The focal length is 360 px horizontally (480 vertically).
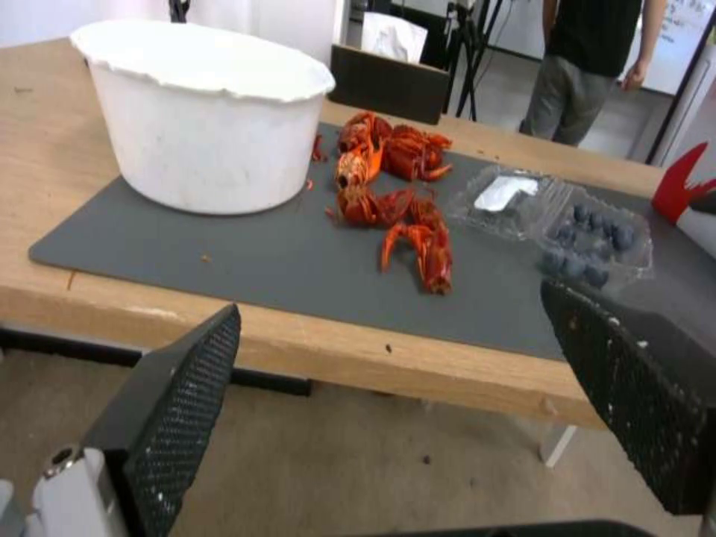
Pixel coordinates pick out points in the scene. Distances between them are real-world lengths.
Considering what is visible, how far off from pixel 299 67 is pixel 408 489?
924 millimetres

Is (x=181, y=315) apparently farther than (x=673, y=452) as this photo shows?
Yes

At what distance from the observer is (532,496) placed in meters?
1.106

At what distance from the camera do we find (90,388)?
108.8 centimetres

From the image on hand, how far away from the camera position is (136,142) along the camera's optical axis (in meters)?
0.296

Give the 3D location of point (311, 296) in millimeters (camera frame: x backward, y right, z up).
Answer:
(-275, -35, -14)

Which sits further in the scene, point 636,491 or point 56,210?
point 636,491

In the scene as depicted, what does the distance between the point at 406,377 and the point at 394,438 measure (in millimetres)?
968

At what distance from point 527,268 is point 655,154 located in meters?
3.301

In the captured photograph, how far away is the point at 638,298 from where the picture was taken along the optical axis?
37.3cm

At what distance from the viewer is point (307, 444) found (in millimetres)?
1082

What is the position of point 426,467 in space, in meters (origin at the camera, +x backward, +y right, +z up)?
(-1.104, 0.213, -0.448)

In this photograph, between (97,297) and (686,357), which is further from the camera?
(97,297)

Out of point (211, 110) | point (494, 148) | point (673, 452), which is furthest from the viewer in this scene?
point (494, 148)

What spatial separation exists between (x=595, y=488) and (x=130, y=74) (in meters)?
1.454

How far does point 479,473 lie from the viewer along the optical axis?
1.123 metres

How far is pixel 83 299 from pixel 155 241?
0.211ft

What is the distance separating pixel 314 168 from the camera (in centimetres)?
44.6

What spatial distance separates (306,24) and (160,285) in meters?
0.610

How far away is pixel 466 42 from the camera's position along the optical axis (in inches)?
77.43

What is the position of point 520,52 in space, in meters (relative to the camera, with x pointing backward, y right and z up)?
(-2.456, 1.115, 1.120)

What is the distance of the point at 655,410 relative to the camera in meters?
0.073

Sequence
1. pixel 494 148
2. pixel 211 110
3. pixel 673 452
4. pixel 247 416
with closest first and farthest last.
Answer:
1. pixel 673 452
2. pixel 211 110
3. pixel 494 148
4. pixel 247 416
